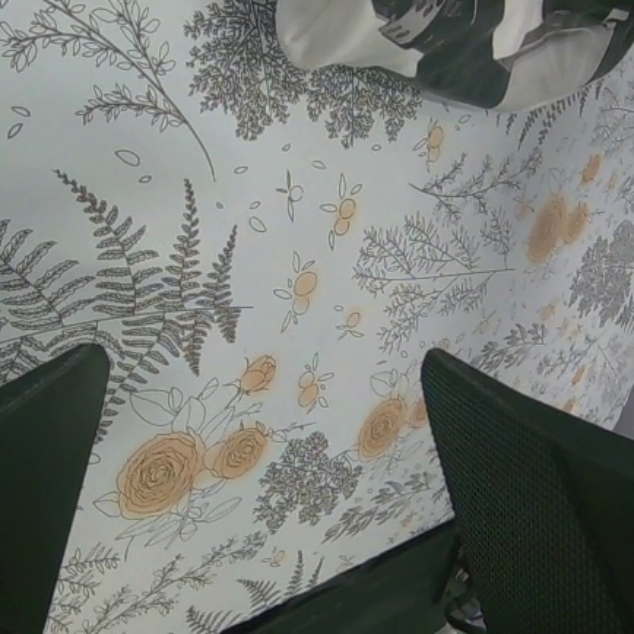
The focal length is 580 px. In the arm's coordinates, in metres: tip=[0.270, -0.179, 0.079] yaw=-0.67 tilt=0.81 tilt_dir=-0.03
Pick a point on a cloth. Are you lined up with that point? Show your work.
Cloth: at (69, 140)
Where the gripper would land, going straight down: (139, 281)
Offset right in the picture ≈ -0.018 m
Offset up in the picture ≈ 0.048 m
Picture right, in the arm's axes = (cos(yaw), sin(yaw)) = (cos(-0.67), sin(-0.67)) = (0.784, -0.621)
Picture up, in the arm's axes = (-sin(yaw), cos(yaw)) = (0.621, 0.784)
Move = offset right × picture right + offset up × picture up = -0.018 × (0.784, -0.621) + 0.048 × (0.621, 0.784) = (0.016, 0.049) m
Goal = tip + move = (0.270, -0.179) + (0.016, 0.049) = (0.286, -0.130) m
Distance to move = √(0.016² + 0.049²) = 0.052 m
Lined up (within 0.02 m)? 0.052 ≥ 0.02, so no
